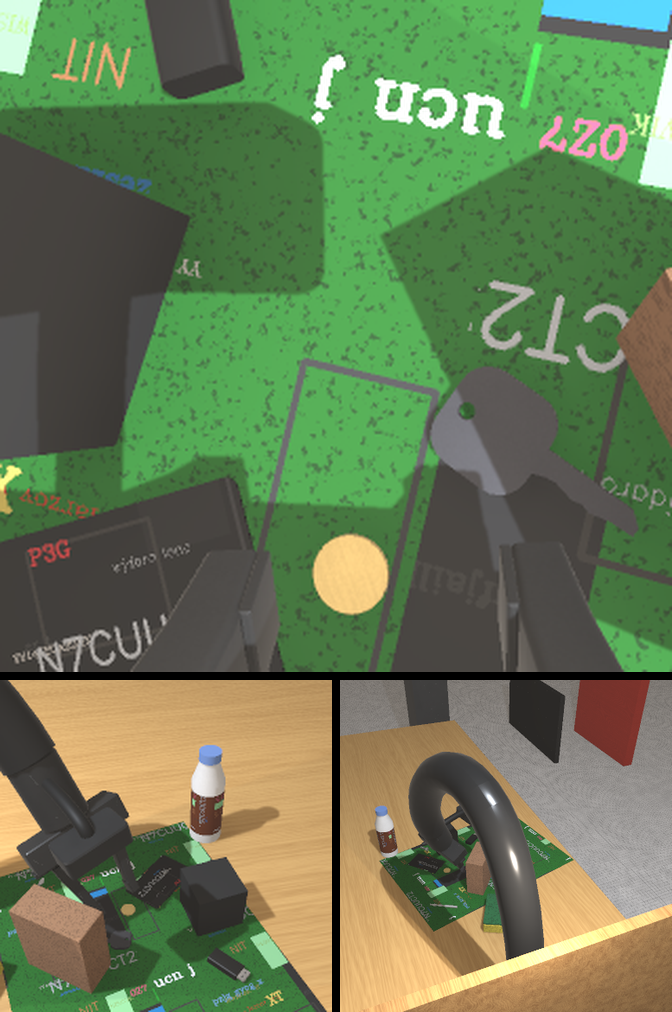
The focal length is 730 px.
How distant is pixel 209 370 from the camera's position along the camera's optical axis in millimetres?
187

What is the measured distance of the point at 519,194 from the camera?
0.539ft

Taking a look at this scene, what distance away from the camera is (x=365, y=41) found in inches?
7.06

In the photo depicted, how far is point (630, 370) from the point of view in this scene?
154 mm

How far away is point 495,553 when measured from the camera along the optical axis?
0.16 metres

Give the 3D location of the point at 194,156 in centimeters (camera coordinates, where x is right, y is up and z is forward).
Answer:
(-3.5, 4.5, 19.2)

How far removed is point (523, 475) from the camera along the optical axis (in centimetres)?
15.6

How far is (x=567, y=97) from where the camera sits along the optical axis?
0.16 metres

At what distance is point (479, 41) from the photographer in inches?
6.70

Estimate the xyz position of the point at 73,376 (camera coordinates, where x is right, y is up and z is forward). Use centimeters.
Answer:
(-5.7, -0.9, 17.0)

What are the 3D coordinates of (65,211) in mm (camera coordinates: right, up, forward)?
(-52, 24, 153)

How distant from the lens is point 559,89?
0.16m

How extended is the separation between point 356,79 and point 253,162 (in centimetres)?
3.3
